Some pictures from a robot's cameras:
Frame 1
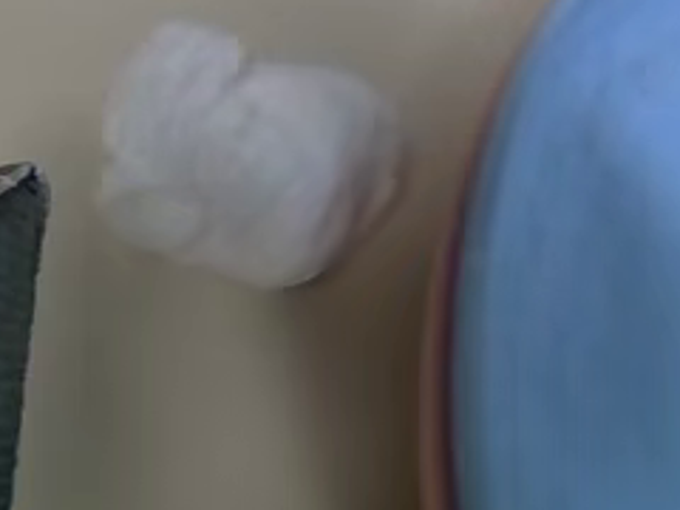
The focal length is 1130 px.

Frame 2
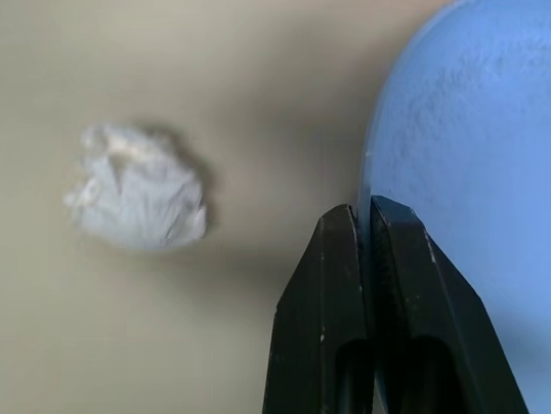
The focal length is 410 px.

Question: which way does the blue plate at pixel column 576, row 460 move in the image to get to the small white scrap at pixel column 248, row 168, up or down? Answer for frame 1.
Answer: up

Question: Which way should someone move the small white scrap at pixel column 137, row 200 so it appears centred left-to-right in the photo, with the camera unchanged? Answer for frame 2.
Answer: right

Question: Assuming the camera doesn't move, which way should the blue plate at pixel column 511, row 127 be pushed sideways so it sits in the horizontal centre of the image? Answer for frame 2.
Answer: left

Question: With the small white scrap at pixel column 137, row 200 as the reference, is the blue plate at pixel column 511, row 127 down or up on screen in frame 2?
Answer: up

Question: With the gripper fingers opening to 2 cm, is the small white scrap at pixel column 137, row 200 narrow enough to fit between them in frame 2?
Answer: no

